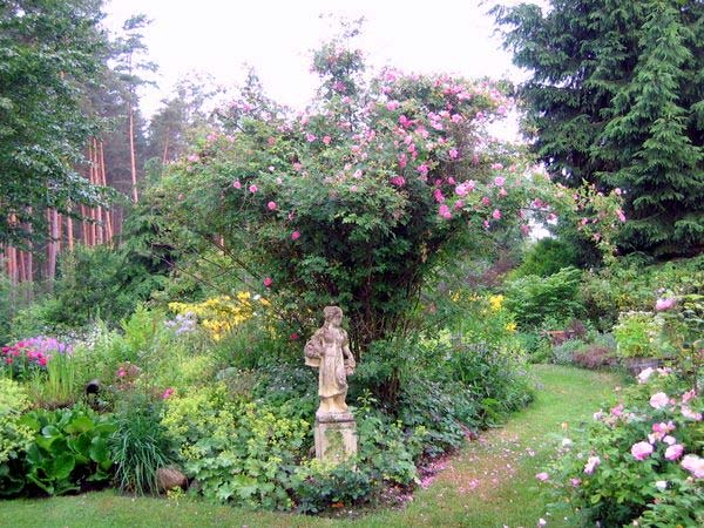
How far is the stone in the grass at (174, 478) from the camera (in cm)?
475.4
